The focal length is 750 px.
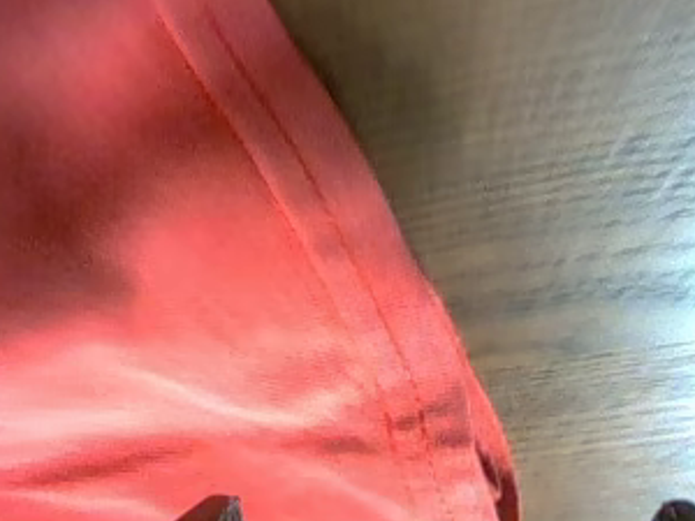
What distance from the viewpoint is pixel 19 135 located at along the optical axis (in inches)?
4.99

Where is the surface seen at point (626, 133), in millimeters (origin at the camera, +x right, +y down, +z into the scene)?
(44, -20, 114)

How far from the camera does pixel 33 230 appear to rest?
0.445 ft

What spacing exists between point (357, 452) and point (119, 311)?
55 millimetres

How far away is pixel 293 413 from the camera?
150 mm

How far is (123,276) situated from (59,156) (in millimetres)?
23

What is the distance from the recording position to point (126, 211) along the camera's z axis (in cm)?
13.0

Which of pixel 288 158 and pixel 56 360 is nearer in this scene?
pixel 288 158

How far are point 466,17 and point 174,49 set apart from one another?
4.3 cm

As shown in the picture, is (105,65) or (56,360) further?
(56,360)

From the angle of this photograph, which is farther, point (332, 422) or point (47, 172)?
point (332, 422)

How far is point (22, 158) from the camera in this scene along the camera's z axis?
0.423 feet

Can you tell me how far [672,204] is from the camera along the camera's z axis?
12.0cm

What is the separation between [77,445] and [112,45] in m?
0.09

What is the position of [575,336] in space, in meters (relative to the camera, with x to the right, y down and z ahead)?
(0.043, 0.014, 0.138)

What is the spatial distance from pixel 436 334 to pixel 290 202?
36 millimetres

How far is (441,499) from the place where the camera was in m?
0.16

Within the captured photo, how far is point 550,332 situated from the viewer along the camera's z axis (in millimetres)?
138

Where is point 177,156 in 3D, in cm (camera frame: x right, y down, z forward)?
(-2.7, -1.7, 12.4)

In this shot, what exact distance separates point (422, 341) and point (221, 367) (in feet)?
0.12

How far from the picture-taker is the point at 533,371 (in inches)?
5.68
